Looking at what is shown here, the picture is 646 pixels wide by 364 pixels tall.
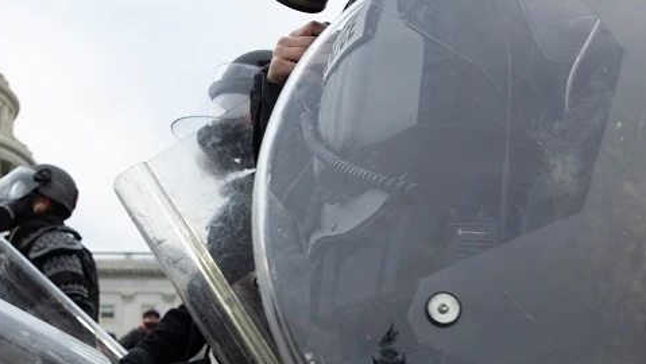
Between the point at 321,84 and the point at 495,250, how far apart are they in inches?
13.0

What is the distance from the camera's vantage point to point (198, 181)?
231 centimetres

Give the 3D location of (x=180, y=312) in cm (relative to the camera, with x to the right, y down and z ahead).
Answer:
(-44, 40, 350)

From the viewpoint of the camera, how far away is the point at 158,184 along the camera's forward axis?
2340 millimetres

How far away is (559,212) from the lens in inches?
48.5

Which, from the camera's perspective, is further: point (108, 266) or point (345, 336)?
point (108, 266)

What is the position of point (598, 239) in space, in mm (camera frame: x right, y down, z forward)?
(281, 60, 1217)

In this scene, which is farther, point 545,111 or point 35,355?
point 35,355

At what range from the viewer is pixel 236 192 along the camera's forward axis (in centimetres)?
225

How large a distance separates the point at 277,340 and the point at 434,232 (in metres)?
0.22

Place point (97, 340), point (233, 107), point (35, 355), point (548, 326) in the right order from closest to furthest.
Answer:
1. point (548, 326)
2. point (35, 355)
3. point (233, 107)
4. point (97, 340)

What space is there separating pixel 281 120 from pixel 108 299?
52.0m

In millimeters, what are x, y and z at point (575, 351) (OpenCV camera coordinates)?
(251, 171, 1175)

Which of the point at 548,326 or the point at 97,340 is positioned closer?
the point at 548,326

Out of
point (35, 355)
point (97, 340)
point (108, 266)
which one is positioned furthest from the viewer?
point (108, 266)

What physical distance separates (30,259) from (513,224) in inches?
127

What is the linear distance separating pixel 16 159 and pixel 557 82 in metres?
59.0

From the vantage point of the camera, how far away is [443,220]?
4.09 feet

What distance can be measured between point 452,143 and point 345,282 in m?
0.20

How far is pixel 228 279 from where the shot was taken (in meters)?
2.15

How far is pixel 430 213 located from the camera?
4.11ft

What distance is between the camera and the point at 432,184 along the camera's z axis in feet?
4.18

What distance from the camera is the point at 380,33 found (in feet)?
4.66
